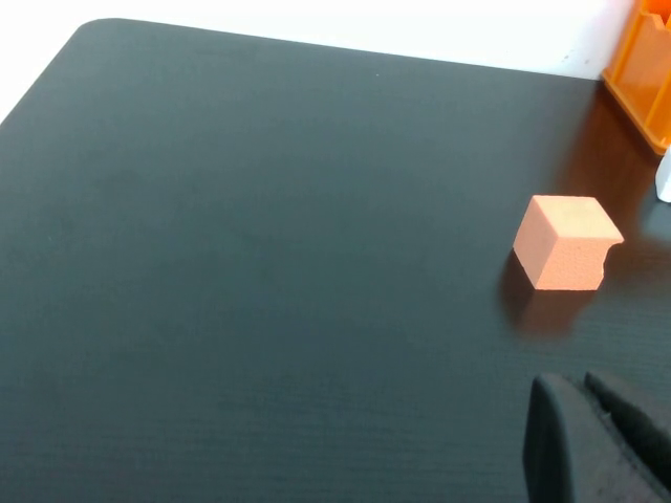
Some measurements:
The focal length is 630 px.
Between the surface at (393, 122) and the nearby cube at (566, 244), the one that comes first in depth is the nearby cube at (566, 244).
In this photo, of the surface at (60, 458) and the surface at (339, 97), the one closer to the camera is the surface at (60, 458).
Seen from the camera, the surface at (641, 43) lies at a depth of 51.6 centimeters.
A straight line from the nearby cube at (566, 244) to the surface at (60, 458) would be 24.8 centimeters long.
